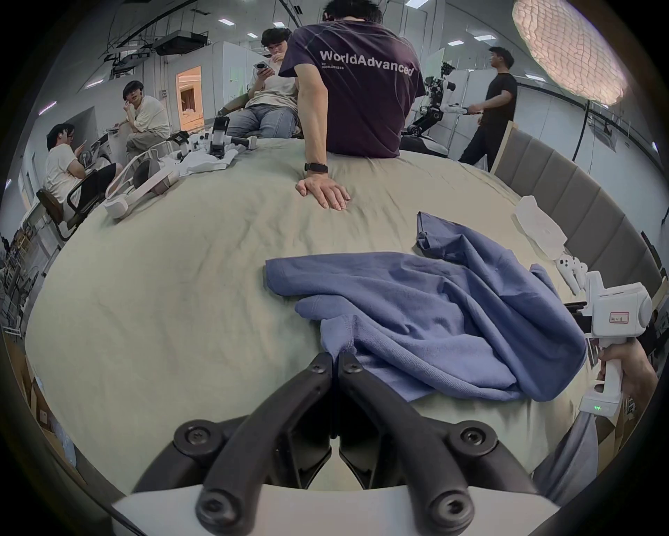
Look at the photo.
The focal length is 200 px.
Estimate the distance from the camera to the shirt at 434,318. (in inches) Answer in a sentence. The image puts the shirt at 434,318 at a depth of 7.6 inches.
